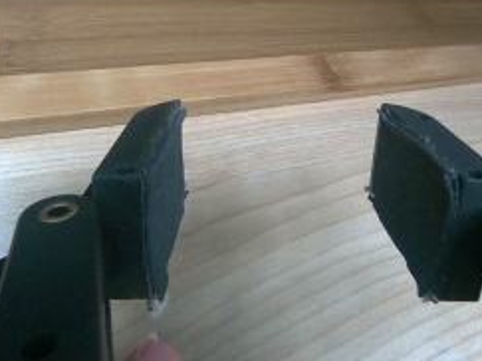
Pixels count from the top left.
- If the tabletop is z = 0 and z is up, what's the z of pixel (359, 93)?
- 0.0 cm
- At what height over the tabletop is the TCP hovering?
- 4.5 cm
